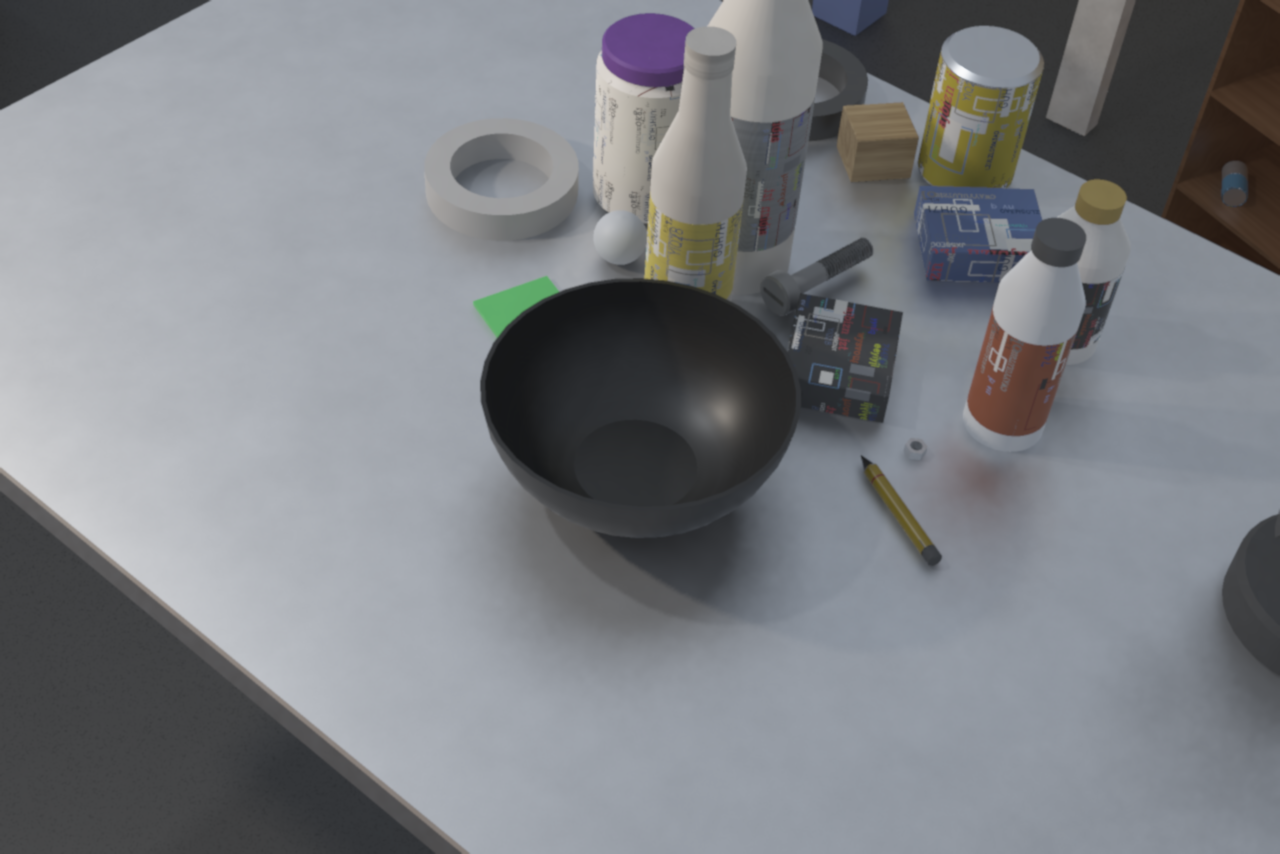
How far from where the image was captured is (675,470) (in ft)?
3.404

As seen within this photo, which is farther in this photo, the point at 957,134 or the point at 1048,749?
the point at 957,134

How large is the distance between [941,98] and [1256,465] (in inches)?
13.60

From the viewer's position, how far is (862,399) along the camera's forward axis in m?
1.067

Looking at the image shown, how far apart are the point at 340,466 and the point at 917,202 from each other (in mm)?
475

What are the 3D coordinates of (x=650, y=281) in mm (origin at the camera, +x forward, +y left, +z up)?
(1050, -7, 93)

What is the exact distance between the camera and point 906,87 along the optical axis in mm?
2661

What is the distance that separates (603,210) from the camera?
121.2 centimetres

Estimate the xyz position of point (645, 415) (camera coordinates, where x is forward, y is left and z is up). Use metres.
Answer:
(1.067, -0.004, 0.008)

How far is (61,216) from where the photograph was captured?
118.0 centimetres

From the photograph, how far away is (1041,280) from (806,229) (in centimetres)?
26.9

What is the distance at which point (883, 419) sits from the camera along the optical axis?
1.076 m

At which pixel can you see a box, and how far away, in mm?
(974, 231), 1173 mm

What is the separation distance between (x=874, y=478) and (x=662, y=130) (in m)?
0.291

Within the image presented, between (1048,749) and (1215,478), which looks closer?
(1048,749)

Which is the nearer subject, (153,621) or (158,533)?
(158,533)

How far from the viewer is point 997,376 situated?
1.027 metres

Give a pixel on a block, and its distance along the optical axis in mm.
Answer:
(877,142), 1222 mm

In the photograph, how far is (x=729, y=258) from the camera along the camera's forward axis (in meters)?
1.066
